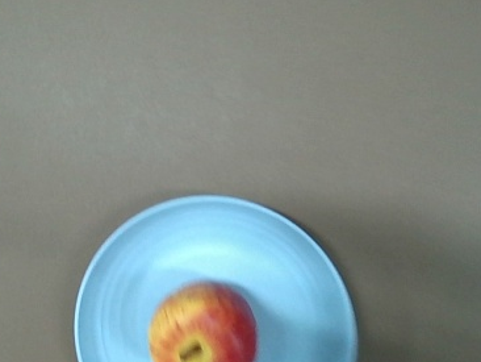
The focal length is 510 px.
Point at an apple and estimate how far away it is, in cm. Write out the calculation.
Location: (203, 337)
Edge pixels: (149, 338), (255, 338)
Apparent size = 255 − 149 = 106 px
Real size ≈ 7.0 cm
Distance from the camera = focal length × real size ÷ apparent size = 510 × 7.0 ÷ 106 = 33.7 cm
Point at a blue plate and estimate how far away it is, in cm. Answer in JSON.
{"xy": [164, 257], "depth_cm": 37.7}
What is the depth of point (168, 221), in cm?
36.7
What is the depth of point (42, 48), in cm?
38.4
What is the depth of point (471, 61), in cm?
33.7
